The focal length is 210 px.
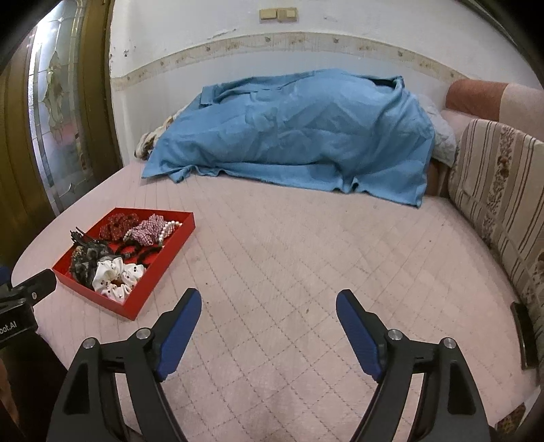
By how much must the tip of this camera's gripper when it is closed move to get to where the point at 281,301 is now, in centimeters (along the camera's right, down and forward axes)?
(1.6, 5.4, 14.2)

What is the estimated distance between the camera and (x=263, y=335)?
227 mm

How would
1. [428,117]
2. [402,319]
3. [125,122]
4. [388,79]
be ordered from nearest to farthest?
[402,319]
[428,117]
[388,79]
[125,122]

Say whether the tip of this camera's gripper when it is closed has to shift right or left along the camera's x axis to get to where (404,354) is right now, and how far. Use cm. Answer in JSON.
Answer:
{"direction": "right", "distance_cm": 4.9}

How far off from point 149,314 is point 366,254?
361 millimetres

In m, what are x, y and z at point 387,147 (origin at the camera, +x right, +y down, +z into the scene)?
(0.359, -0.263, 0.513)

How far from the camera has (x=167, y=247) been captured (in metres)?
0.31

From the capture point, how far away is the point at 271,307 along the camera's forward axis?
26.3 cm

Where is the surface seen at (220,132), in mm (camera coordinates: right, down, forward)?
(-156, -333, 609)

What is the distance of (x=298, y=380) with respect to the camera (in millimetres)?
178

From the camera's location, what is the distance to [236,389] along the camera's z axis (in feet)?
0.55

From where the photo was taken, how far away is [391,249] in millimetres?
347

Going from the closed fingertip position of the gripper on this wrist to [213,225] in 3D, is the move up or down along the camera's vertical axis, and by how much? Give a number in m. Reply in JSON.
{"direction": "up", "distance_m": 0.055}

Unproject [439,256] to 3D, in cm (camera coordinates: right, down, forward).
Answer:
(34.9, 4.6, 31.8)

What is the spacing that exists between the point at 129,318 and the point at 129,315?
0.01 metres

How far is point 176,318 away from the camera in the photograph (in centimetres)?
8.0

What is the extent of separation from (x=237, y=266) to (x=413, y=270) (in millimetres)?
307

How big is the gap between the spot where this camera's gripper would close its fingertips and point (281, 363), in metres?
0.12

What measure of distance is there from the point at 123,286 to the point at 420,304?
43.5cm

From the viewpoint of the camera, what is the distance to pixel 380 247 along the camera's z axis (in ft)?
1.16

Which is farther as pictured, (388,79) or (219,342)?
(388,79)

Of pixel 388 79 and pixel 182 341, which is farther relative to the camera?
pixel 388 79

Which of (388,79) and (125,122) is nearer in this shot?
(388,79)

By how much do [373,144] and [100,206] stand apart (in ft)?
2.84

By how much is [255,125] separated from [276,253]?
431 mm

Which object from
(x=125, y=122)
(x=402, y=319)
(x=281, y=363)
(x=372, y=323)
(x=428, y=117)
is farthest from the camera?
(x=125, y=122)

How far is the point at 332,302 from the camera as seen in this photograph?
0.876 feet
